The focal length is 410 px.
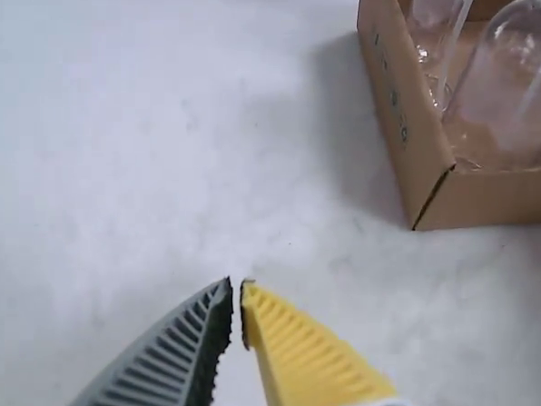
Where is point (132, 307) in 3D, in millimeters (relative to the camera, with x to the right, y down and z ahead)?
(-60, 45, 176)

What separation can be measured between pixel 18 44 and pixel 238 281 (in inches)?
8.81

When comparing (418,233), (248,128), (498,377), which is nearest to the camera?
(498,377)

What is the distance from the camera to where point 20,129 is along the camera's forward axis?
231 millimetres

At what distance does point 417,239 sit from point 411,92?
0.219 ft

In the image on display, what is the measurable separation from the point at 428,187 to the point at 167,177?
12.6 cm

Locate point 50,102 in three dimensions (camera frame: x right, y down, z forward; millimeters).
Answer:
(-129, -59, 242)

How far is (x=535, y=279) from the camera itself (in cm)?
18.1

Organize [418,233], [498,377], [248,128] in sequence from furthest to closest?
[248,128]
[418,233]
[498,377]

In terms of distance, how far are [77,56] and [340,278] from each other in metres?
0.215

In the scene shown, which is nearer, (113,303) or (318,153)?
(113,303)

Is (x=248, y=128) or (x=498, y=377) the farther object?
(x=248, y=128)

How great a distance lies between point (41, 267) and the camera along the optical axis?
187mm

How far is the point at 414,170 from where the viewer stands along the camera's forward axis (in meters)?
0.184

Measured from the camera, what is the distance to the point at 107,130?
0.229m

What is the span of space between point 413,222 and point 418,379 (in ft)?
0.219

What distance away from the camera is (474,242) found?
0.190 m

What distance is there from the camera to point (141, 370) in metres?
0.087

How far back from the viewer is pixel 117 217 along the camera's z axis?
200 millimetres

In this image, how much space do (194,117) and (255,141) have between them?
3.9cm

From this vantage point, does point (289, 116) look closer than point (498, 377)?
No

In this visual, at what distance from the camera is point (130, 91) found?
0.245 metres

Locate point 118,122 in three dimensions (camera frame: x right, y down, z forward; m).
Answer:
(-0.086, -0.046, 0.233)
